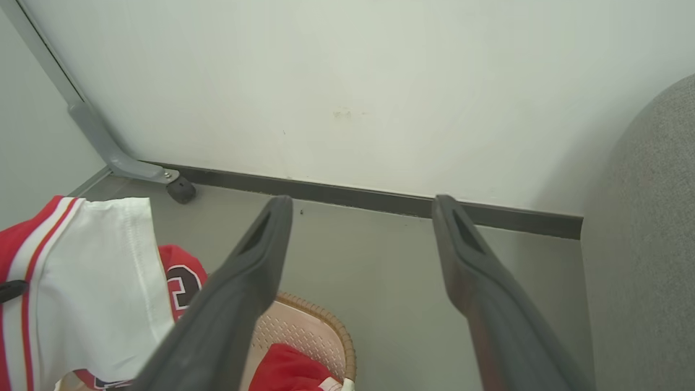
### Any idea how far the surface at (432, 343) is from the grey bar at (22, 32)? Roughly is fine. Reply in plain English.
roughly 94 cm

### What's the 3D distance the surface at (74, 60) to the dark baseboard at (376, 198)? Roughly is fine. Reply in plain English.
Estimated: 69 cm.

